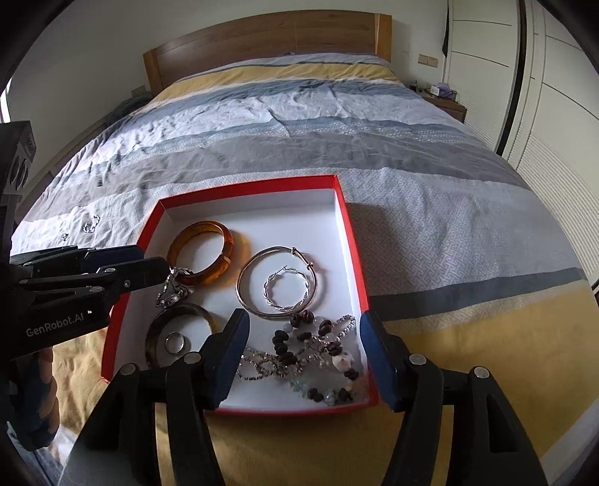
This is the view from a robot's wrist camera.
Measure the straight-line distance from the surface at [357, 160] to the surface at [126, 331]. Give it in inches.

13.6 in

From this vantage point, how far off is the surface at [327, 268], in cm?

20.0 cm

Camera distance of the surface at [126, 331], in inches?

5.9 in

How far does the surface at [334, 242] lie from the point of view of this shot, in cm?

21.7 cm

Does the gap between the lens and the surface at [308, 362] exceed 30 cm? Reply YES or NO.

NO

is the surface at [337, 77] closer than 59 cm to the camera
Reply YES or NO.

NO

